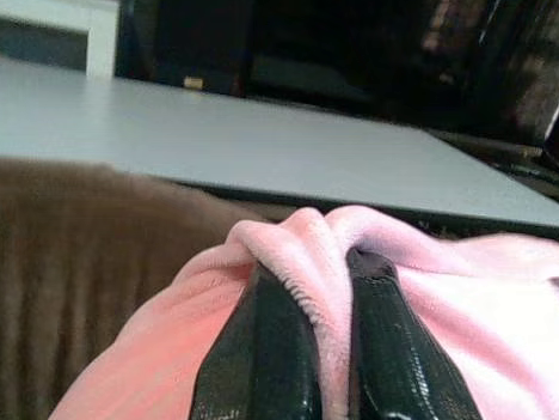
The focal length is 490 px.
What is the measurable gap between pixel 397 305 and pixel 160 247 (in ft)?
1.57

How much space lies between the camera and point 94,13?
3.750 ft

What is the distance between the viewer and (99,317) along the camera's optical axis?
19.74 inches

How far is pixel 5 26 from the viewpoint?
1.10 metres

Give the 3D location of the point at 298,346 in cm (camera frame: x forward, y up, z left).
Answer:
(6.5, -1.8, -0.2)

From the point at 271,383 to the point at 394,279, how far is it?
0.03 metres

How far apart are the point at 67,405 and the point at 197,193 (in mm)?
483

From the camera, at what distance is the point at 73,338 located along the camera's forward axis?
494 mm

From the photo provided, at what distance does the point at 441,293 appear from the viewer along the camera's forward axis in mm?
113

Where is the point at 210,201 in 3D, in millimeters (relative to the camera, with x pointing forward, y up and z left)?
(590, 10, 83)

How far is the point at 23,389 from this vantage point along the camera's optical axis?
480 mm

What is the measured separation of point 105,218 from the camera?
0.52 m

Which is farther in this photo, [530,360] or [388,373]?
[530,360]

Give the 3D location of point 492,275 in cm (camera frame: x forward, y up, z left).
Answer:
(14.0, -1.9, -6.1)

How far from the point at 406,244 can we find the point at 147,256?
447 mm

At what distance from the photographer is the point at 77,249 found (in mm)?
507

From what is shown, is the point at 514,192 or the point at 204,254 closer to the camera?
the point at 204,254

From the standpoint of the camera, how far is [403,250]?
0.11 m

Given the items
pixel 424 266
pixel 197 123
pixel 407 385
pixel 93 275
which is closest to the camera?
pixel 407 385

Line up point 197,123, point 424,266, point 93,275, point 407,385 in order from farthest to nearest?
1. point 197,123
2. point 93,275
3. point 424,266
4. point 407,385

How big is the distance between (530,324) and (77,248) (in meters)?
0.47
